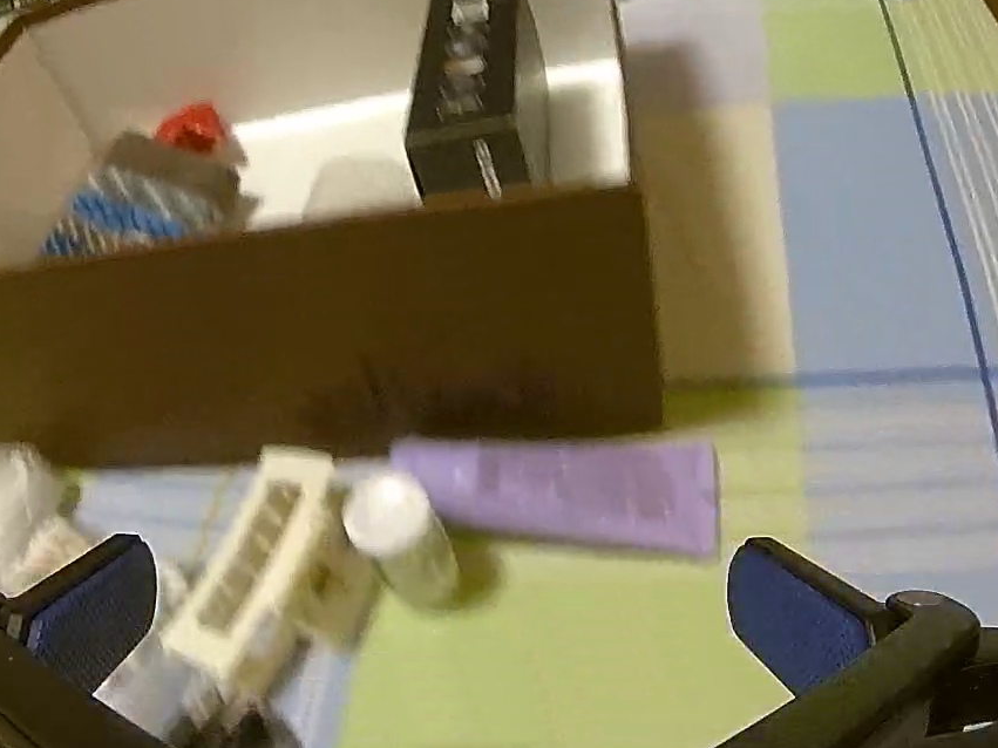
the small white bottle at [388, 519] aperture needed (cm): 2.3
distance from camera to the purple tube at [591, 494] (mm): 283
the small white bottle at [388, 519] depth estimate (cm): 25.9
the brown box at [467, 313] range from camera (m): 0.264
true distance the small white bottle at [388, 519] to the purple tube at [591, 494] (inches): 2.7
